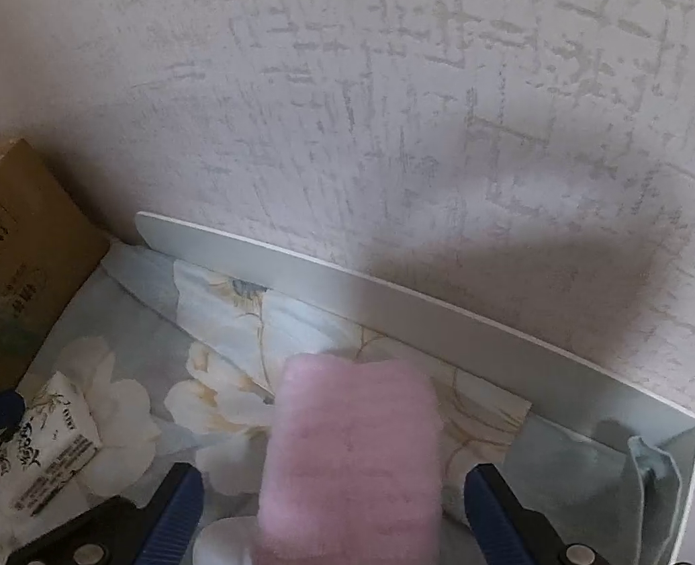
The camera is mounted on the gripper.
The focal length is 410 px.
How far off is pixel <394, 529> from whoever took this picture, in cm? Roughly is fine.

10 cm.

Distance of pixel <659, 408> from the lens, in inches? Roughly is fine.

4 in.

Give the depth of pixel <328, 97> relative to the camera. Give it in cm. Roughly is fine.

9 cm.

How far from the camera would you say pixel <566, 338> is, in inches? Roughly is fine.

4 in.

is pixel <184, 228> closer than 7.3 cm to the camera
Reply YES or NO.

NO.

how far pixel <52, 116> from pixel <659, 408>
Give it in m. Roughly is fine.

0.27 m.

